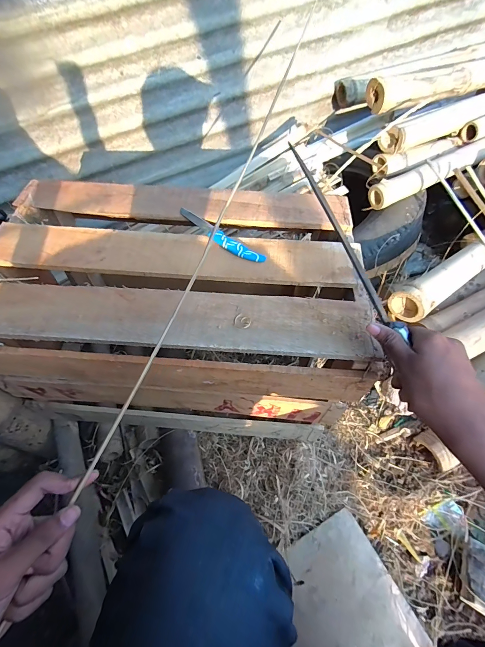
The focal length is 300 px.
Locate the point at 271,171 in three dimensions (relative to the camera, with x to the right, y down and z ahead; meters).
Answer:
(0.083, -0.440, 0.872)

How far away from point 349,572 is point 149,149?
1117 mm

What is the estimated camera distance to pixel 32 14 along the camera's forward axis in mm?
632

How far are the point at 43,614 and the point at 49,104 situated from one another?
108.5 centimetres

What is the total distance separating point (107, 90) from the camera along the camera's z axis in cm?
76.6

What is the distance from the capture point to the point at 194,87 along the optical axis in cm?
82.4

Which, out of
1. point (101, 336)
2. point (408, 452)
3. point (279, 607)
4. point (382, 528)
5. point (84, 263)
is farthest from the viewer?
point (408, 452)

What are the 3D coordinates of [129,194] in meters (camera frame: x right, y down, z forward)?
(-0.204, -0.233, 0.544)

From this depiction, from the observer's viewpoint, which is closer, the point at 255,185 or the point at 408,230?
the point at 408,230

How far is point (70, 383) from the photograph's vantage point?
488 millimetres

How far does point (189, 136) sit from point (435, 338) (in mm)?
898

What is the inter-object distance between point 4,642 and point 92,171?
1033 mm

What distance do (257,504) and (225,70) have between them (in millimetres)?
1075

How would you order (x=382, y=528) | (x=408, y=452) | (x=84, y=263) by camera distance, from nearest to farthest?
(x=84, y=263)
(x=382, y=528)
(x=408, y=452)

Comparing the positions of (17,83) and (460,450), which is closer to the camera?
(460,450)

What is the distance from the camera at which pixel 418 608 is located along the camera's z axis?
21.37 inches

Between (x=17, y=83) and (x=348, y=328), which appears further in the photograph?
(x=17, y=83)

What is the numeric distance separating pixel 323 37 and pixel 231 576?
3.908 ft

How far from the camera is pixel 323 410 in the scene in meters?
0.490

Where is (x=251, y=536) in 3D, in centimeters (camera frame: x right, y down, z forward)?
(0.8, 17.5, 24.8)

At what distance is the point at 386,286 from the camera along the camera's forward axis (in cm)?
76.7

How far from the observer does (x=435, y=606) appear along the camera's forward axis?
542mm

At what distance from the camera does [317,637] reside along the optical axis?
1.762ft
